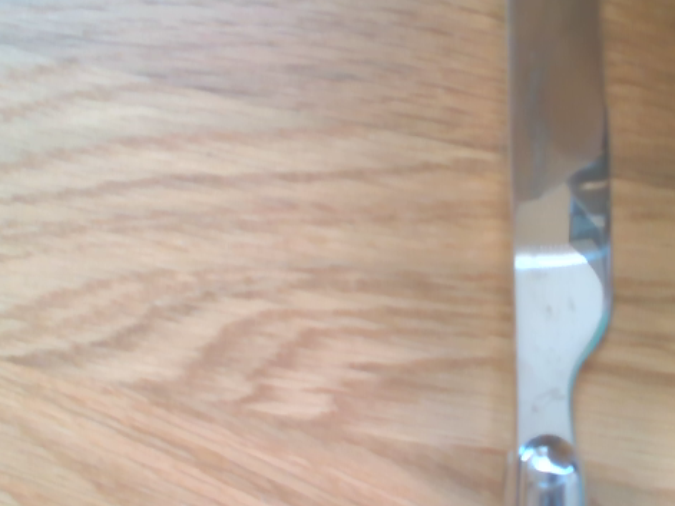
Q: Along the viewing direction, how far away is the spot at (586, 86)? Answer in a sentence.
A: The spot at (586, 86) has a depth from the camera of 14.1cm.
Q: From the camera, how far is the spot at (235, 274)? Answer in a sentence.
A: From where the picture was taken, the spot at (235, 274) is about 14.1cm away.
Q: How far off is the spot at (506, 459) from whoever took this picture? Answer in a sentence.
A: Seen from the camera, the spot at (506, 459) lies at a depth of 14.3cm.
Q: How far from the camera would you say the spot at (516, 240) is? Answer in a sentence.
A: From where the picture was taken, the spot at (516, 240) is about 14.2cm away.
